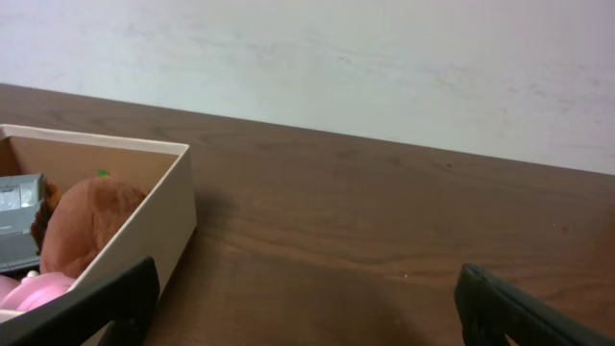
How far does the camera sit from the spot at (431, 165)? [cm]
about 53.1 cm
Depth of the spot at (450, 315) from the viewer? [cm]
about 28.4 cm
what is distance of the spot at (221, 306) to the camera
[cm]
about 26.9 cm
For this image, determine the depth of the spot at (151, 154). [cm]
about 29.4 cm
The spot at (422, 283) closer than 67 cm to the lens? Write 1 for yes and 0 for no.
1
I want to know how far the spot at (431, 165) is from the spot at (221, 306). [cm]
about 41.0 cm
